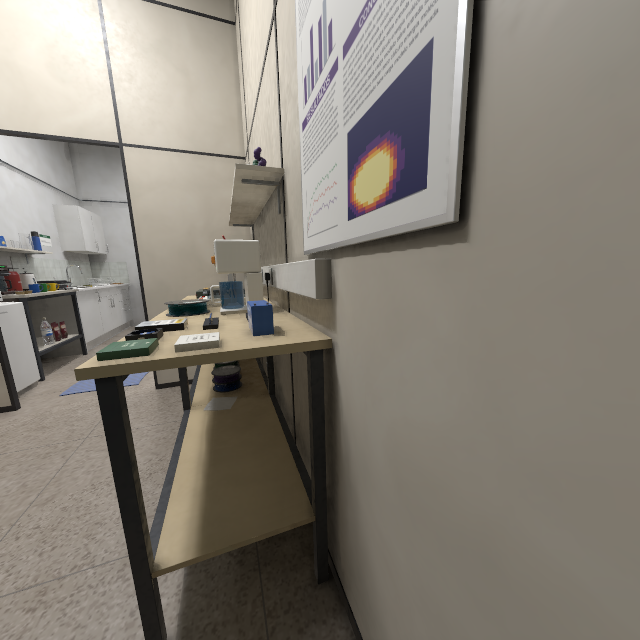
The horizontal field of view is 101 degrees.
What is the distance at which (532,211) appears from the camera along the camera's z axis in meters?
0.25

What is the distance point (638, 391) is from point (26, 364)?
3.90m

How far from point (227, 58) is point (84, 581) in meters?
3.45

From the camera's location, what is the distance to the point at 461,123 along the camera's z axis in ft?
0.98

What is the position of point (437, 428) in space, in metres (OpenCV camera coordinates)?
(0.176, 0.162, 0.395)

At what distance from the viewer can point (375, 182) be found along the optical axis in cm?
46.7

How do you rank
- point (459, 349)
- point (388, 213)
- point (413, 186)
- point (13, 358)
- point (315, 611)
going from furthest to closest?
point (13, 358), point (315, 611), point (388, 213), point (413, 186), point (459, 349)

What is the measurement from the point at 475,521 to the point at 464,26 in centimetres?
58.4

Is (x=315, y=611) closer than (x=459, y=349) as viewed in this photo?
No

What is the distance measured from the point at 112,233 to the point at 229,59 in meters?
4.54

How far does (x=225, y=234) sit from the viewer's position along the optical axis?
2490mm

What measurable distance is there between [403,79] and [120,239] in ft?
21.65

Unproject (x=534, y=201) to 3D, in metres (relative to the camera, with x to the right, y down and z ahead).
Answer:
(0.202, -0.112, 0.248)

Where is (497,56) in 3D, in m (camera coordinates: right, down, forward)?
(0.181, -0.268, 0.268)

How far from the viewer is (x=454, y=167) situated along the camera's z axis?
0.31 m

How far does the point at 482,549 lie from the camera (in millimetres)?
337

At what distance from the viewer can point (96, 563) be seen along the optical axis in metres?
1.00

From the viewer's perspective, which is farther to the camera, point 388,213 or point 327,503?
point 327,503

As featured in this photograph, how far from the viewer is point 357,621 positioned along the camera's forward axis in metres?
0.77

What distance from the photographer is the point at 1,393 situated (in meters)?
2.12

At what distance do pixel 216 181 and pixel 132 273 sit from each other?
4311 millimetres

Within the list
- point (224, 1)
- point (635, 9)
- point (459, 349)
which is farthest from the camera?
point (224, 1)

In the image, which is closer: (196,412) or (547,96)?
(547,96)
